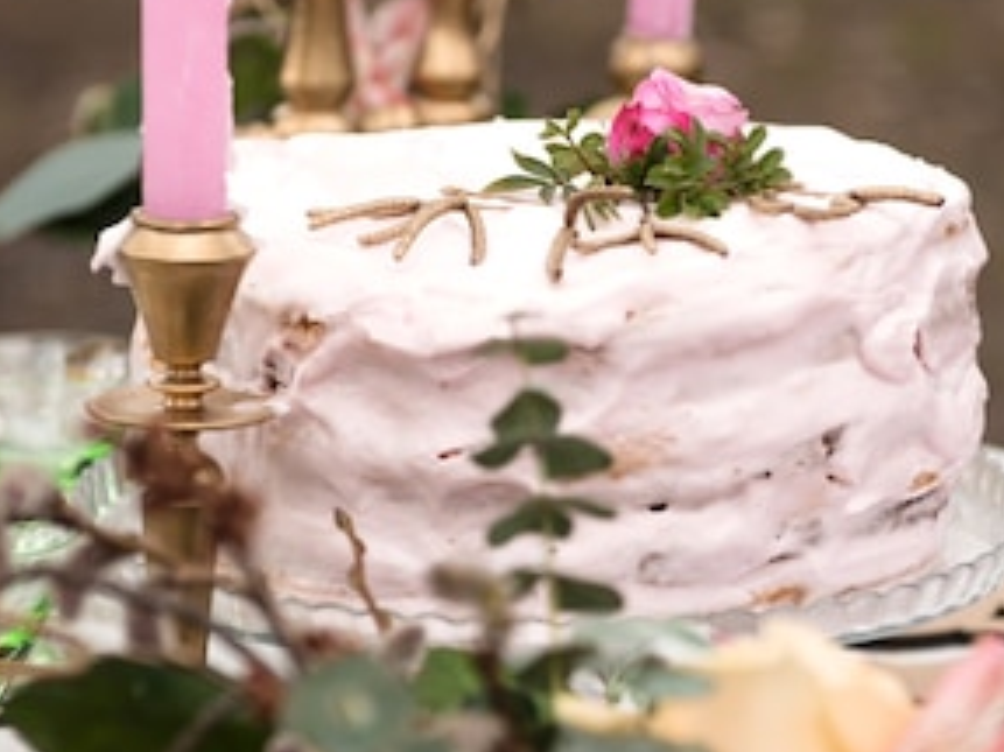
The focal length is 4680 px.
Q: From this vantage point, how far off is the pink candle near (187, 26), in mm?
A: Around 1294 millimetres.
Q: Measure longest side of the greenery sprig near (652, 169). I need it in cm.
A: Around 8.6 centimetres.
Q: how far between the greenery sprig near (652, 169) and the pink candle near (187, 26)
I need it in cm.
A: Around 16.8 centimetres.
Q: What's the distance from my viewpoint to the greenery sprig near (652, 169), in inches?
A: Around 54.8 inches.
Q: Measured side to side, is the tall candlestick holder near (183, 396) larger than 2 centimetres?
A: Yep.
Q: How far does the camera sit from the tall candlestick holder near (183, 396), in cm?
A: Around 130.7 centimetres.
